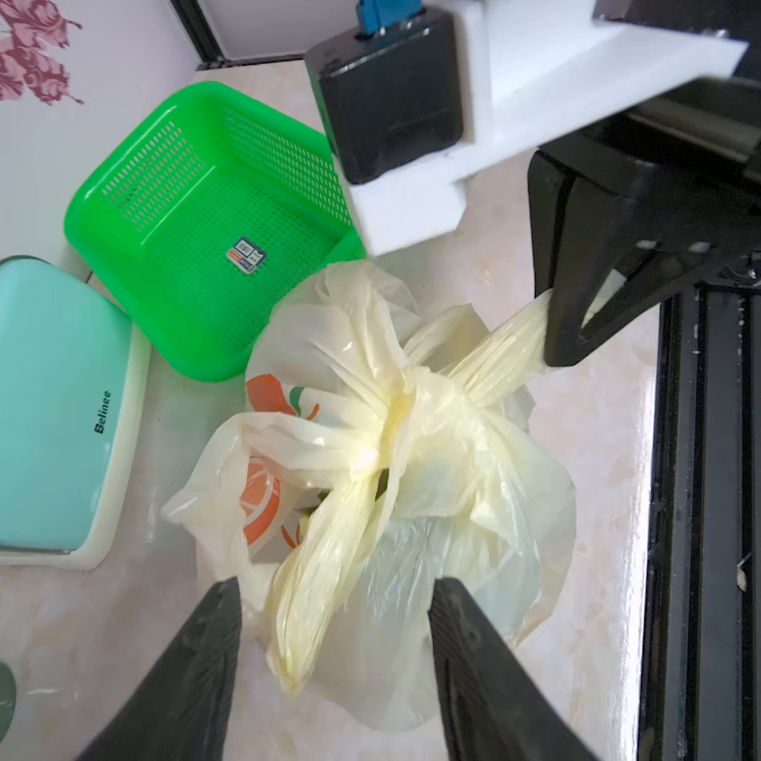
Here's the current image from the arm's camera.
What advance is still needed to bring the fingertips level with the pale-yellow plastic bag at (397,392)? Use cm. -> Still 6.7 centimeters.
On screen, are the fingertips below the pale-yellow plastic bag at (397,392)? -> Yes.
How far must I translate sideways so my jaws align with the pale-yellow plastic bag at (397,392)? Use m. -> From here, 0.024 meters to the right.
